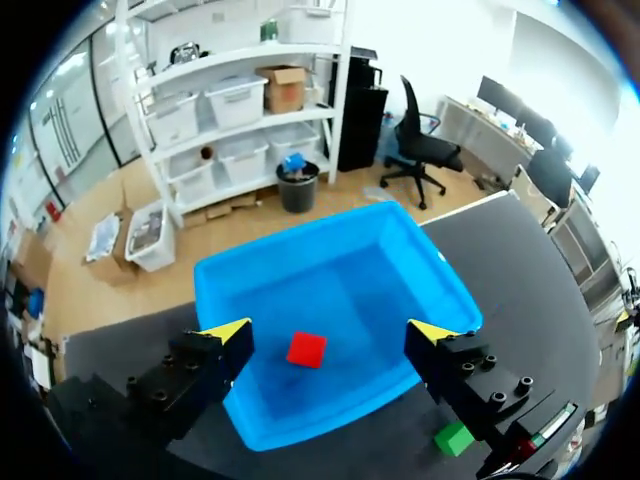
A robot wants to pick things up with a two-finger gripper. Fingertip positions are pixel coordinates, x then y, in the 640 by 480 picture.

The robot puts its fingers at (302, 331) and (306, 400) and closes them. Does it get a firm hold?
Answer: No

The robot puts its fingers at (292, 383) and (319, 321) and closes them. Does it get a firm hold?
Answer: Yes

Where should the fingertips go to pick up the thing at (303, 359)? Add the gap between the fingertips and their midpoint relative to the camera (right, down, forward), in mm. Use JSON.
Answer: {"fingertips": [[282, 345], [332, 358]], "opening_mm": 52, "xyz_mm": [-21, 106, 187]}

